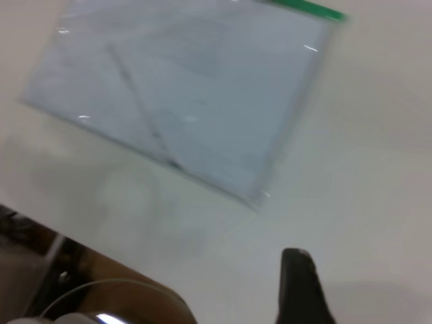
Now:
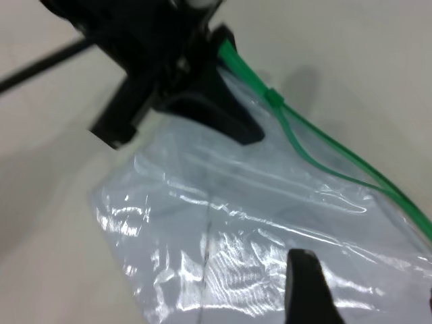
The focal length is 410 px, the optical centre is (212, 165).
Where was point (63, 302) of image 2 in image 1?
[11, 111]
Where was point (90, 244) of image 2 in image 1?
[16, 69]
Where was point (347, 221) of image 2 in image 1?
out of view
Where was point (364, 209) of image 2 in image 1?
out of view
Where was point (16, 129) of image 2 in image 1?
out of view
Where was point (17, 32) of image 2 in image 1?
out of view
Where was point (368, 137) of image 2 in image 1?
out of view
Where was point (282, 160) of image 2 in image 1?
out of view
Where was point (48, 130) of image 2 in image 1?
out of view
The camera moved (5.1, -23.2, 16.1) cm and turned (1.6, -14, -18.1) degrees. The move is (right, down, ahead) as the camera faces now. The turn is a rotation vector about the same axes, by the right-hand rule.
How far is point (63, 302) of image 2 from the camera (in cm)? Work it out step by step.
Match in image 1: (11, 111)
Lens distortion: small
Without the rotation = (11, 111) rotated by (-1.6, 14, 18.1) degrees = (145, 86)
Parallax in y = 86 - 302 = -216 px
Pixels from centre = 86 - 165 = -79 px
Depth = (focal length * move down - pixels from centre * move ahead) / parallax = (410 * (-23.2) - (-79) * 16.1) / (-216) = (-9512 - (-1271.9)) / (-216) = -8240.1 / (-216) = 38.1 cm
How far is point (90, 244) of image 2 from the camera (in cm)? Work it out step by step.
Match in image 1: (16, 69)
Lens distortion: small
Without the rotation = (16, 69) rotated by (-1.6, 14, 18.1) degrees = (161, 50)
Parallax in y = 50 - 244 = -194 px
Pixels from centre = 50 - 165 = -115 px
Depth = (focal length * move down - pixels from centre * move ahead) / parallax = (410 * (-23.2) - (-115) * 16.1) / (-194) = (-9512 - (-1851.5)) / (-194) = -7660.5 / (-194) = 39.5 cm
